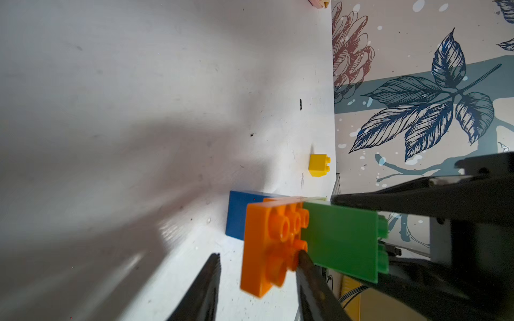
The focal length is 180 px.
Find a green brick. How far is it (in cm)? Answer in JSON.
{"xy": [343, 232], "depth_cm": 9.4}
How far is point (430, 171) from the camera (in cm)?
56.7
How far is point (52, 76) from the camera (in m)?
0.06
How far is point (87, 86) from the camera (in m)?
0.07
